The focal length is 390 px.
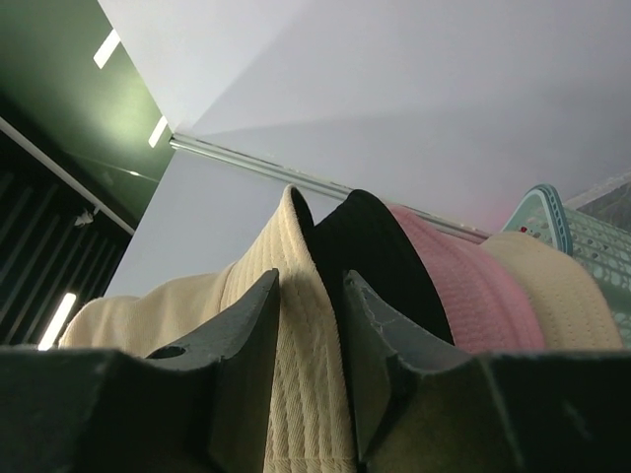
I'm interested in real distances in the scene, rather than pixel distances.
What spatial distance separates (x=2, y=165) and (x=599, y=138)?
2.228m

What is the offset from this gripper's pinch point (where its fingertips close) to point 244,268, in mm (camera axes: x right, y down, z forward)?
(-31, -3, 29)

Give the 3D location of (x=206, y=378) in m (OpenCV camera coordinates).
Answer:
(-0.014, 0.019, 0.050)

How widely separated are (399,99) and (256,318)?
613 mm

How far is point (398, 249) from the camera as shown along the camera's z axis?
17.9cm

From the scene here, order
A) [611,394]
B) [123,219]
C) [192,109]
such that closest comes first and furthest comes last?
[611,394] → [192,109] → [123,219]

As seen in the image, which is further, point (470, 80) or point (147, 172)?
point (147, 172)

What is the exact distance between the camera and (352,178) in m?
0.970

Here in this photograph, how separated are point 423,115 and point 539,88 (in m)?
0.181

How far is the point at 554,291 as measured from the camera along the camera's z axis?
20.1 cm

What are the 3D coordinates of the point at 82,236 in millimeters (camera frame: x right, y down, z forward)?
(-1525, -12, 2498)

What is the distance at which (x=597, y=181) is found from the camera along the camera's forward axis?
658mm

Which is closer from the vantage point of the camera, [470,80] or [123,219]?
[470,80]

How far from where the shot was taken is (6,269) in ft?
6.588

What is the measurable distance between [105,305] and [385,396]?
19.5 centimetres

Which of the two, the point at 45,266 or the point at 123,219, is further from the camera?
the point at 123,219

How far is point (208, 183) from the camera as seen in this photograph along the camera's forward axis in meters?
1.036

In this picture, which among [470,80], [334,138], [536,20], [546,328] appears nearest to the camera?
[546,328]

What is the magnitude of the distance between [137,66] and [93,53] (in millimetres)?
382

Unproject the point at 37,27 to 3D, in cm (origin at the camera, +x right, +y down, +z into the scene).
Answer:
(-73.8, -56.1, 101.5)

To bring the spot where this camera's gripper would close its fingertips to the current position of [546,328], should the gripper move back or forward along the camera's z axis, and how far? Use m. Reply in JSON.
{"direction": "forward", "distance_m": 0.038}

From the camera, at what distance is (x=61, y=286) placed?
2464mm

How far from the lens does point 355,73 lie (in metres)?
0.612

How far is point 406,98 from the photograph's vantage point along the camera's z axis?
62.6 centimetres

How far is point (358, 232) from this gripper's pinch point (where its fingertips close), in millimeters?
48

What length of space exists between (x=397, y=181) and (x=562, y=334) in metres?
0.743

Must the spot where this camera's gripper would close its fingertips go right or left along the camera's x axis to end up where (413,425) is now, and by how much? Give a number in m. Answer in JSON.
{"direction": "right", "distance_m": 0.017}
